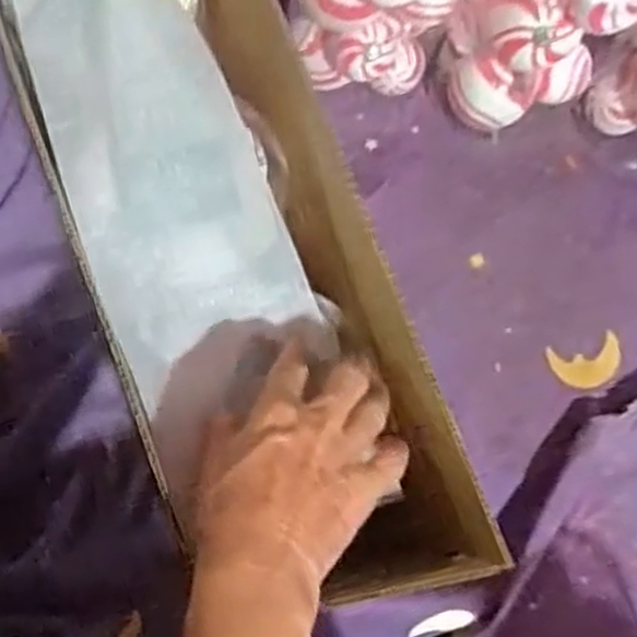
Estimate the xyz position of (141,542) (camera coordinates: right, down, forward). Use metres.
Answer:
(-0.136, 0.171, 0.646)

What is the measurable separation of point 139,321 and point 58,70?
0.557ft

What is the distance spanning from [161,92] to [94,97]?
4.1 cm

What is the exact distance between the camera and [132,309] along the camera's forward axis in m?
0.473

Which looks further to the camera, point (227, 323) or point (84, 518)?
point (84, 518)

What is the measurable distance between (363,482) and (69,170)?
0.250 meters

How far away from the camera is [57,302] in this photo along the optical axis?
0.693 m

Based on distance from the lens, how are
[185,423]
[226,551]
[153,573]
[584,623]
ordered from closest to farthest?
[226,551] → [185,423] → [153,573] → [584,623]

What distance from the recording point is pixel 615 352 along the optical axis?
743 millimetres

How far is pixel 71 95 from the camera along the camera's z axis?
1.651 feet

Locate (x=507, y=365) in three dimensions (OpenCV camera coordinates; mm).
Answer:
(151, 38, 736)

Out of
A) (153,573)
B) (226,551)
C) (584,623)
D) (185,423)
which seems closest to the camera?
(226,551)

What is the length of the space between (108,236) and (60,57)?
124 mm

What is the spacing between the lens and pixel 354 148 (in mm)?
756

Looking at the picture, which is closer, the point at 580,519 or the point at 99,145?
the point at 99,145

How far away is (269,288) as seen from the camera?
1.626 ft

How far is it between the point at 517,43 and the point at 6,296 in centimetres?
43.8

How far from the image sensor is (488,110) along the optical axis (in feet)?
2.371

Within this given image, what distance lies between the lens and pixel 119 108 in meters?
0.501

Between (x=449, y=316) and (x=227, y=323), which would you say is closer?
(x=227, y=323)

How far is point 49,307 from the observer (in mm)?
691

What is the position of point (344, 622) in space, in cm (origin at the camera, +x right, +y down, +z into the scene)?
(1.7, 22.5, 64.9)

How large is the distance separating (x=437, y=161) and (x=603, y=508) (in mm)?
307
